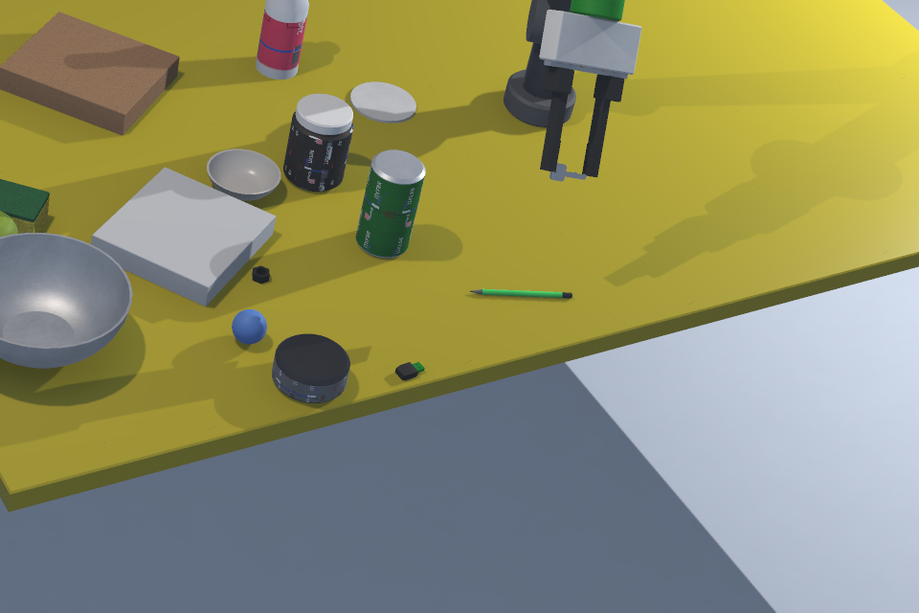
distance between the can at pixel 390,203 and the USB stick at pixel 409,370 ... 0.7 ft
measured depth of the USB stick at pixel 409,370 ... 7.4 ft
depth to the can at pixel 390,203 ... 7.7 ft
the point at 132,176 distance to camera ... 8.0 ft
range to the point at 121,79 ... 8.3 ft
